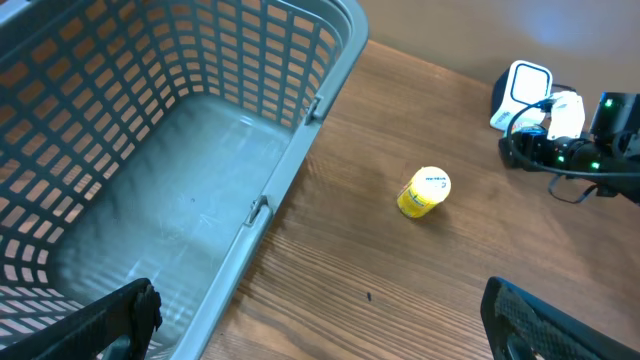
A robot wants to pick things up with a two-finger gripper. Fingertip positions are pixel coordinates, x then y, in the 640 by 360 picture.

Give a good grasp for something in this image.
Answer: [[407, 173], [443, 207]]

